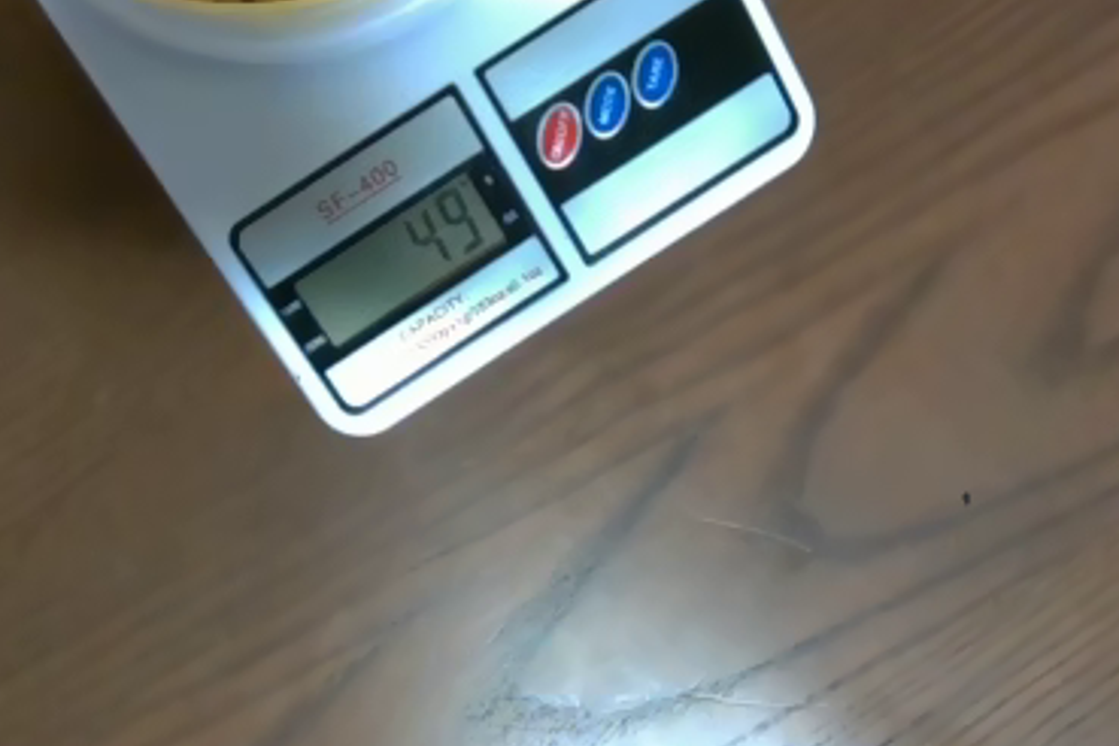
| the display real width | 1.9 cm |
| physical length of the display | 5.0 cm |
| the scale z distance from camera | 24.4 cm |
